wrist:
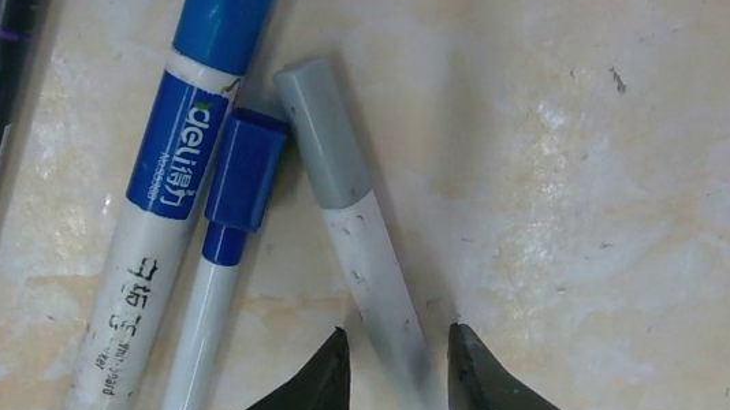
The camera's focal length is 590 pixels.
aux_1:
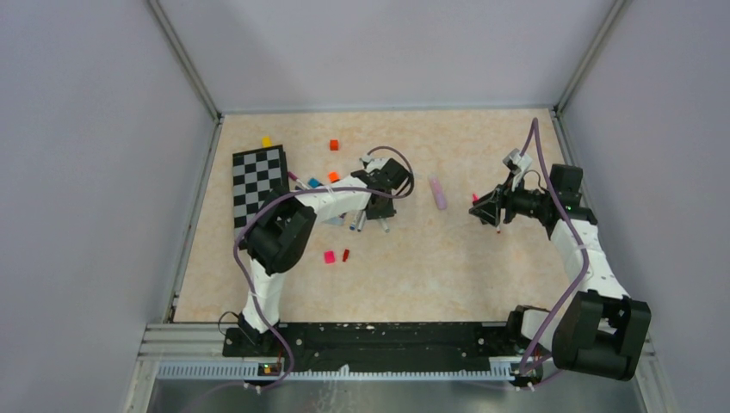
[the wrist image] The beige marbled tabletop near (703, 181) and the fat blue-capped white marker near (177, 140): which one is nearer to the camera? The fat blue-capped white marker.
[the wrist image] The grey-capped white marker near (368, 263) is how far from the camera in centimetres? 13.6 cm.
